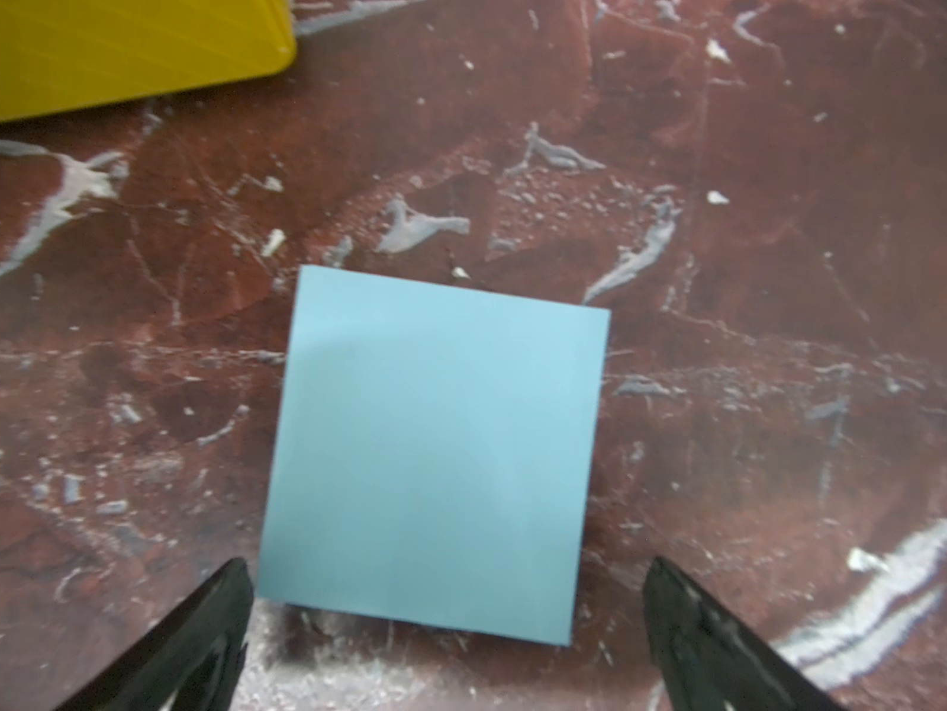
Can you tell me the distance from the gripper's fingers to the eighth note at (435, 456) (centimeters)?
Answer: 2.6 cm
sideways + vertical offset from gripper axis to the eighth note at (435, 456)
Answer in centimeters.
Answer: left by 0.3 cm and up by 2.1 cm
